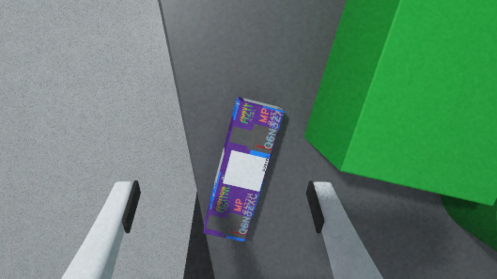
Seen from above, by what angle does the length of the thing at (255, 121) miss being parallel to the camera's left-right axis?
Approximately 75°.
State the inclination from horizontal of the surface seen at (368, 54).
Approximately 90°.
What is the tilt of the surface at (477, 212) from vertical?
Approximately 0°.
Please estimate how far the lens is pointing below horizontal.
Approximately 74°.
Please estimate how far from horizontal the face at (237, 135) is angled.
Approximately 0°.
